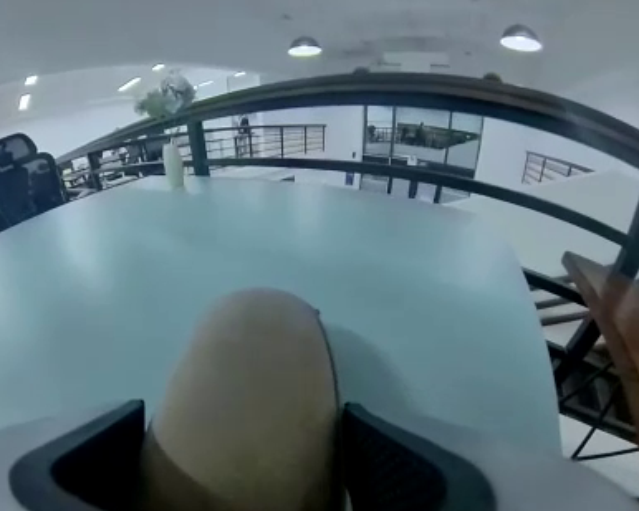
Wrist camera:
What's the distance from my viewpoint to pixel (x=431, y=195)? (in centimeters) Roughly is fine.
Depth: 713 cm.
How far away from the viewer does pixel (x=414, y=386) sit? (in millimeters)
Approximately 164 mm.
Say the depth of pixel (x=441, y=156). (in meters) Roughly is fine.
Estimated at 6.50 m.
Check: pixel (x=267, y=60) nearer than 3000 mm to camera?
nope
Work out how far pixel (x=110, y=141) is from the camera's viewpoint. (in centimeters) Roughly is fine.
It's about 109 cm away.
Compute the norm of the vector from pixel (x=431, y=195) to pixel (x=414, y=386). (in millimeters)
It's about 7820 mm.
